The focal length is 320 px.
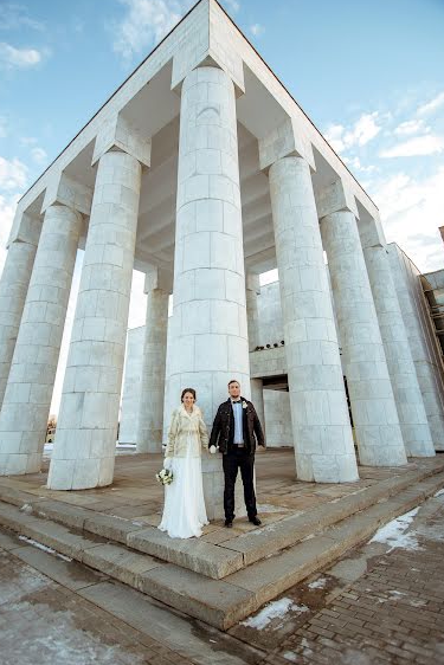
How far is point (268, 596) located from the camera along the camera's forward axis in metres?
3.17

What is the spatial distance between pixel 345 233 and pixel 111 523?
13.1m

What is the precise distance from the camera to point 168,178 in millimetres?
15923

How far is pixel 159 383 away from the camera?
2132cm

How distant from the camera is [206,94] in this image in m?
7.84

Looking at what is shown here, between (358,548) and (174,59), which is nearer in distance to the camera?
(358,548)

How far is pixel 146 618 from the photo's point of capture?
113 inches

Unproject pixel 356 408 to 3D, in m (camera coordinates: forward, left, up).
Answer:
(11.90, -5.08, -2.89)

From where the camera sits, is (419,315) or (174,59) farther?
(419,315)

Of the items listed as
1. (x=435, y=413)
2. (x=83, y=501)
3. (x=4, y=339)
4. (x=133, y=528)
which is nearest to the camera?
(x=133, y=528)

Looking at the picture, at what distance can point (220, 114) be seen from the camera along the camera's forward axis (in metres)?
7.58

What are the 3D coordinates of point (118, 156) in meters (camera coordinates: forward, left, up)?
(10.90, 3.52, 5.98)

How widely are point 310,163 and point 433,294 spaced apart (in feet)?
54.1

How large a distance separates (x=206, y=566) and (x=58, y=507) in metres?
4.00

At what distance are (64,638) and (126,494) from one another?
4.95m

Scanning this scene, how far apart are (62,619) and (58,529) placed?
8.88 ft

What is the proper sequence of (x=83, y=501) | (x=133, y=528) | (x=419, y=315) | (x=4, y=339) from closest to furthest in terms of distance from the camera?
1. (x=133, y=528)
2. (x=83, y=501)
3. (x=4, y=339)
4. (x=419, y=315)

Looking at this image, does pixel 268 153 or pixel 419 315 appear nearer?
pixel 268 153

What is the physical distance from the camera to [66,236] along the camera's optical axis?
12.7 metres

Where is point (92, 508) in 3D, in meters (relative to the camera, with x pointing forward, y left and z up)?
(5.80, 2.42, -3.30)

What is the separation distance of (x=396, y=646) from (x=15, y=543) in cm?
531

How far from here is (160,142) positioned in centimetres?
1349

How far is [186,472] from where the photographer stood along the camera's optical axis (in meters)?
4.50
